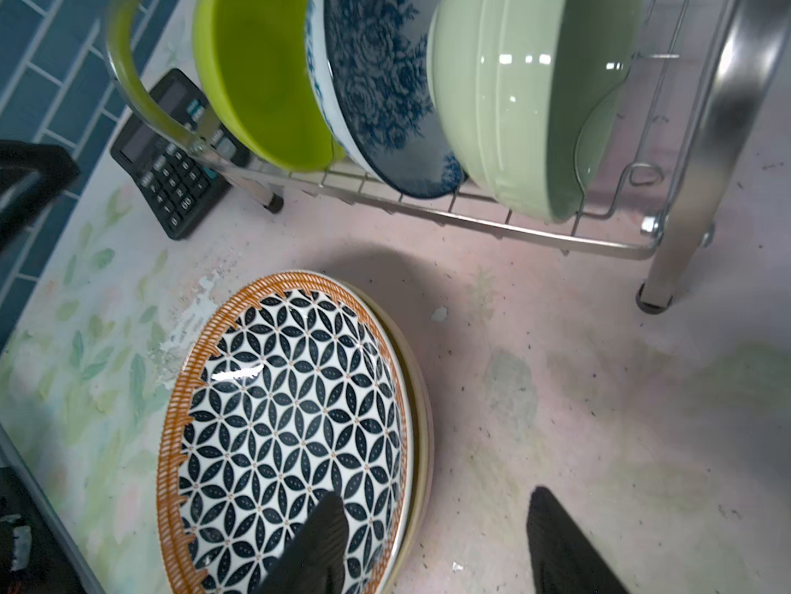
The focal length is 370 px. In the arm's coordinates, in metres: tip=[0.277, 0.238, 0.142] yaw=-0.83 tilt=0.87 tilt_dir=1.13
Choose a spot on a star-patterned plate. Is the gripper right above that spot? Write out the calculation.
Star-patterned plate: at (283, 424)
Going straight down, the gripper lands at: (521, 464)
Error right in the image ≈ -0.158 m
Error up in the image ≈ 0.020 m
Image right, in the arm's axes = (cos(yaw), sin(yaw)) = (cos(-0.83), sin(-0.83)) = (0.675, -0.738)
Image up, in the arm's axes = (-sin(yaw), cos(yaw)) = (0.738, 0.675)
Move = error right × image right + error up × image up = -0.158 × (0.675, -0.738) + 0.020 × (0.738, 0.675) = (-0.092, 0.130) m
New position = tip + move = (0.277, 0.238) + (-0.092, 0.130) = (0.185, 0.368) m
Length of the move = √((-0.092)² + 0.130²) = 0.159 m
Lined up (within 0.02 m)? 0.159 ≥ 0.02, so no
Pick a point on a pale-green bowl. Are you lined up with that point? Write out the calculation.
Pale-green bowl: at (521, 77)
Going straight down, the gripper lands at: (521, 464)
Error right in the image ≈ 0.035 m
Error up in the image ≈ 0.106 m
Image right, in the arm's axes = (cos(yaw), sin(yaw)) = (cos(-0.83), sin(-0.83)) = (0.675, -0.738)
Image up, in the arm's axes = (-sin(yaw), cos(yaw)) = (0.738, 0.675)
Move = error right × image right + error up × image up = 0.035 × (0.675, -0.738) + 0.106 × (0.738, 0.675) = (0.102, 0.046) m
New position = tip + move = (0.277, 0.238) + (0.102, 0.046) = (0.379, 0.284) m
Length of the move = √(0.102² + 0.046²) = 0.112 m
Lined up (within 0.02 m)? 0.112 ≥ 0.02, so no
